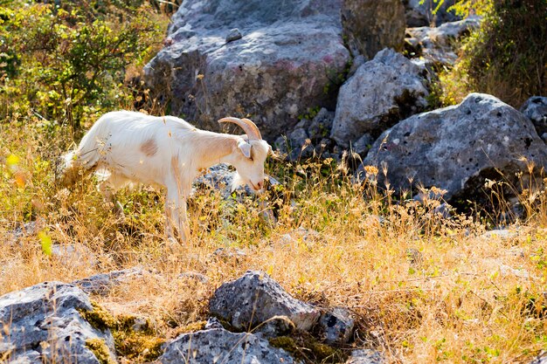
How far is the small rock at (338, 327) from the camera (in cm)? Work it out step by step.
Edge pixels: (336, 306), (336, 344)
Actual span ≈ 21.5 cm
Apparent span = 344 − 306 = 38 px
Focal length ≈ 1430 px
Distance from the camera = focal length × actual span ÷ apparent span = 1430 × 21.5 ÷ 38 = 809.1 cm
